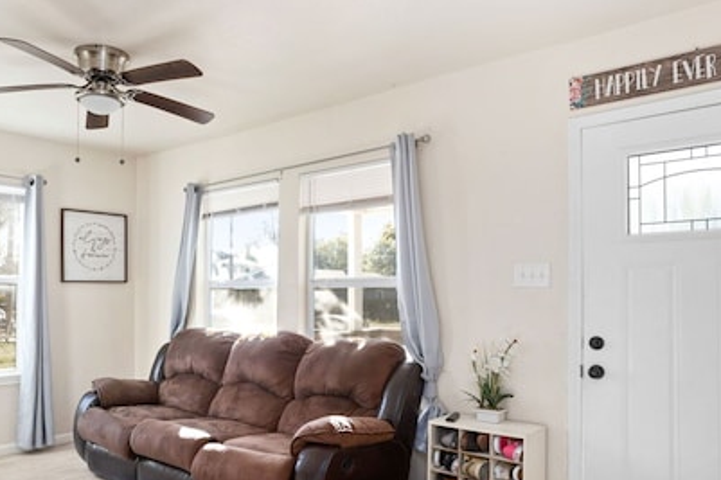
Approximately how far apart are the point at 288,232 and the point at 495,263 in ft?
5.27

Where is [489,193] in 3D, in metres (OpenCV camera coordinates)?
(0.70, -0.25, 3.49)

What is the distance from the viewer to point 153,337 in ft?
17.5

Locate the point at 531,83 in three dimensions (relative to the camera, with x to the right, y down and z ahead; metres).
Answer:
(0.88, -0.81, 3.42)

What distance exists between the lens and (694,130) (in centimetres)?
296

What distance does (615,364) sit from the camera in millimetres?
3039

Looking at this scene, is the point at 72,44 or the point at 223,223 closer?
the point at 72,44

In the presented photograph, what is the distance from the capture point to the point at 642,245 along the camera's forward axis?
9.91 ft

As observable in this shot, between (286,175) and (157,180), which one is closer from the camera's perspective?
(286,175)

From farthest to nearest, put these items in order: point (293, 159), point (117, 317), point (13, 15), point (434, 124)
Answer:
point (117, 317)
point (293, 159)
point (434, 124)
point (13, 15)

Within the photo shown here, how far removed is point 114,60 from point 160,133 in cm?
167

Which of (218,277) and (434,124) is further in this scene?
(218,277)

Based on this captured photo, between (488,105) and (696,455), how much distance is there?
2010mm

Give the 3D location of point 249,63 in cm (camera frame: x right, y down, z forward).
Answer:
(-64, -98, 347)

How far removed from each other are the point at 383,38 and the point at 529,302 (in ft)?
5.10

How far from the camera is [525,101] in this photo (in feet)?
11.2

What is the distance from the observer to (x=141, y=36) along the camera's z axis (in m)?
3.05

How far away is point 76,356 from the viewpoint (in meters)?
4.95

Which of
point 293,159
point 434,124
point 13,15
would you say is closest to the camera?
point 13,15

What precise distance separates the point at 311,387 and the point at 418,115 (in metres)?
1.76

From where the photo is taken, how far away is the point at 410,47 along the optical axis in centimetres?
333

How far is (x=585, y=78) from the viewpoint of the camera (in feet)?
10.7

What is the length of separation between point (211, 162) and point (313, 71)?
172 centimetres
